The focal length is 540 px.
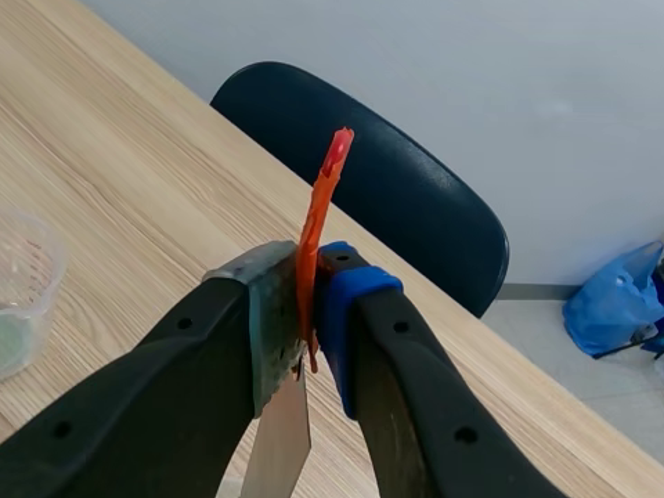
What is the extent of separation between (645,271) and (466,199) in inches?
57.90

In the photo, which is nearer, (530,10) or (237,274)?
(237,274)

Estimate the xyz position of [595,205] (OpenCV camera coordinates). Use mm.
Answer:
(780, -129, 1562)

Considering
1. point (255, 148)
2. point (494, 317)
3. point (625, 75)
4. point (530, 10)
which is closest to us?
point (255, 148)

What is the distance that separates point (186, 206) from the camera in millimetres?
554

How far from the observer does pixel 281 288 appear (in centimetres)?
11.5

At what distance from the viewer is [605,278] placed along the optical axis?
1825 millimetres

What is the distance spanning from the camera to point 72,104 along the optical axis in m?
0.604

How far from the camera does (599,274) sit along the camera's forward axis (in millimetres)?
1854

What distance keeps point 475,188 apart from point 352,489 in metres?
1.095

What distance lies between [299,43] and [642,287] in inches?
57.46

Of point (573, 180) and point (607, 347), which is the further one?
point (607, 347)

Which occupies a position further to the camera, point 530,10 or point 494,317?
point 494,317

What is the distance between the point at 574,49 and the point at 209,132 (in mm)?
867

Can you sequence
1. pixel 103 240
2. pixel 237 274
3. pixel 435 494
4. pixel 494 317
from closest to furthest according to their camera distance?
pixel 435 494, pixel 237 274, pixel 103 240, pixel 494 317

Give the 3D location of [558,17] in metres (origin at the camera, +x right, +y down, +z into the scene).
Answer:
(0.456, -0.468, 1.064)

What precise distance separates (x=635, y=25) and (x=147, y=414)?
1.346 m

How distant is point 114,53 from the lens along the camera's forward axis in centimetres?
70.9

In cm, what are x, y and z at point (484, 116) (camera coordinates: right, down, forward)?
(34.7, -30.0, 121.3)

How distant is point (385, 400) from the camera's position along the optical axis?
8.3cm

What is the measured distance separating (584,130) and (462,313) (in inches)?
37.47

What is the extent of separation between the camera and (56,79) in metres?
0.626

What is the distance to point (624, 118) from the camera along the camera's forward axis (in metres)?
1.321
